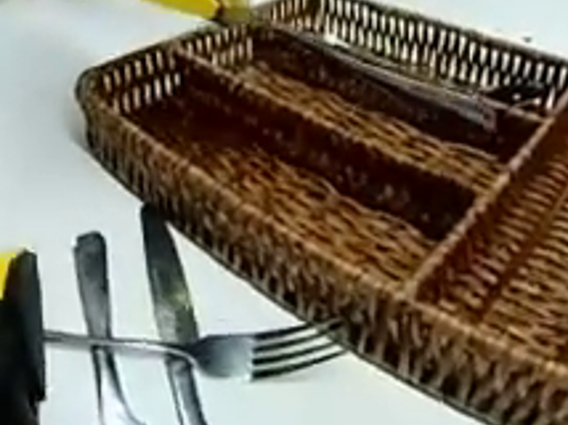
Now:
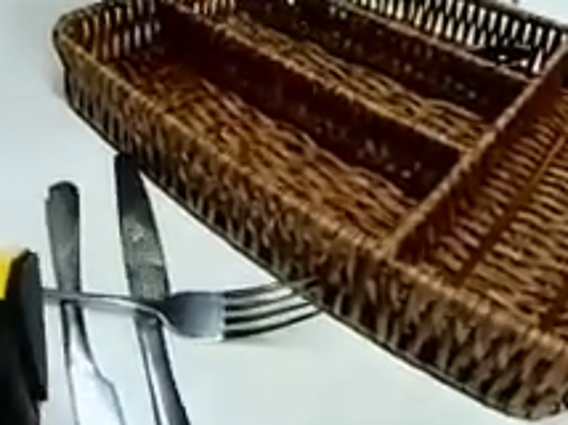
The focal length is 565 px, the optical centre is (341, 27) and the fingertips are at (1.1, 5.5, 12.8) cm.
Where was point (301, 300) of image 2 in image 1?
[326, 340]
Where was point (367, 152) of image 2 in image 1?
[387, 197]
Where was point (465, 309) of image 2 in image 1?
[485, 344]
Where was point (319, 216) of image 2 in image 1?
[342, 261]
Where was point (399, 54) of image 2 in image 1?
[414, 99]
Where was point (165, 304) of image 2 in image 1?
[194, 347]
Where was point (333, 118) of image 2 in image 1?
[352, 164]
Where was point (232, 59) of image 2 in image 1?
[252, 111]
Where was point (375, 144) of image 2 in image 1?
[394, 189]
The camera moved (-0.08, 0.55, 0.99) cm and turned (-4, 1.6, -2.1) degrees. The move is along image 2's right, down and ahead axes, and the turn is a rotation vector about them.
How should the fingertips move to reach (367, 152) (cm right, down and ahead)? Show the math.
Same point in image 1: (387, 197)
Lens distortion: small
With the camera's turn undone = (387, 197) rotated by (4, -1.6, 2.1) degrees = (365, 156)
Disparity in y = 156 - 152 = 4 px, too small to triangulate
Estimated depth ~ 29.7 cm
Right of the camera = (x - centre x) * depth / focal length = (367 - 341) * 29.7 / 565 = 1.4 cm
Down from the camera = (y - centre y) * depth / focal length = (152 - 27) * 29.7 / 565 = 6.6 cm
From the fingertips = (right, down, depth) - fingertips = (1.4, 6.6, 29.7) - (1.1, 5.5, 12.8) = (0.3, 1.1, 16.9) cm
Between the fingers? no
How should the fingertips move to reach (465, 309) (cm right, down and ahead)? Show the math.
Same point in image 1: (485, 344)
Lens distortion: too large to triangulate
Estimated depth ~ 17.6 cm
Right of the camera ~ 4.3 cm
Down from the camera ~ 9.9 cm
From the fingertips = (right, down, depth) - fingertips = (4.3, 9.9, 17.6) - (1.1, 5.5, 12.8) = (3.2, 4.4, 4.8) cm
Between the fingers? no
